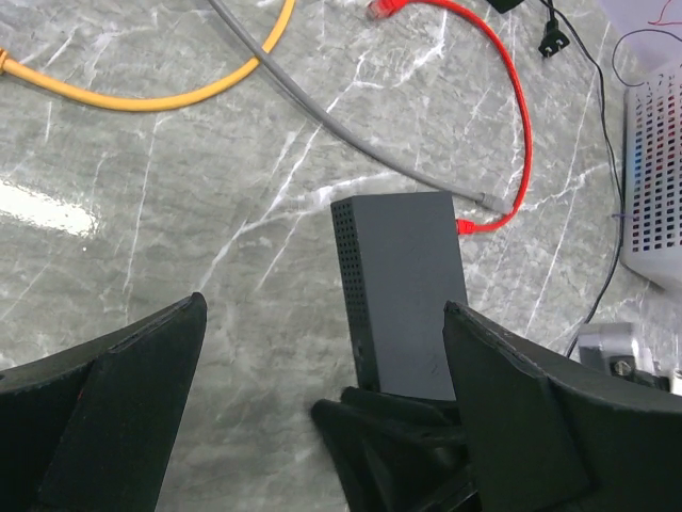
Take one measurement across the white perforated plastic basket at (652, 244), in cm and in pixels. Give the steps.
Actual span ≈ 28.2 cm
Edge pixels: (651, 75), (651, 280)
Span in pixels = 280 − 75 = 205 px
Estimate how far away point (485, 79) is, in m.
0.407
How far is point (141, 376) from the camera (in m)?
0.102
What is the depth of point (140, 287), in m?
0.218
